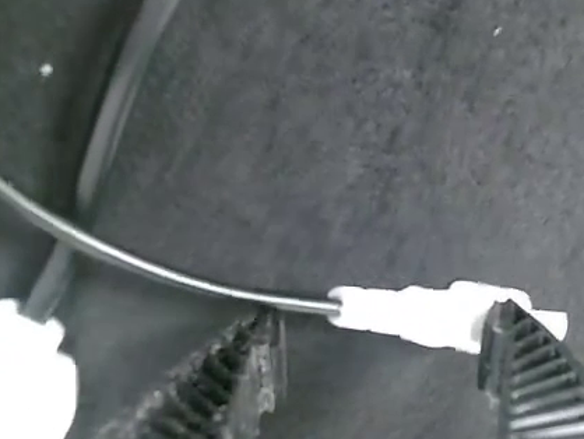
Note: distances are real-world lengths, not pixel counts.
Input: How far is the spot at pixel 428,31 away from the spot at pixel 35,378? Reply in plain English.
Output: The distance separating the spot at pixel 428,31 and the spot at pixel 35,378 is roughly 95mm.
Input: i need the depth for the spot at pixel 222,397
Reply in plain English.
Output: The range from the camera to the spot at pixel 222,397 is 102mm.
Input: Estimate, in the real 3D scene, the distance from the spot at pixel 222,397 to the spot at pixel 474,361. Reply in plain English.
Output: A straight line from the spot at pixel 222,397 to the spot at pixel 474,361 would be 72mm long.
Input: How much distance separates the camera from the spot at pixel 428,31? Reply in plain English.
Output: By my estimate, the spot at pixel 428,31 is 122mm from the camera.
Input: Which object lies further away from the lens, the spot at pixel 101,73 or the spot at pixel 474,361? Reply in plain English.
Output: Given the spot at pixel 101,73 and the spot at pixel 474,361, the farther one from the lens is the spot at pixel 474,361.
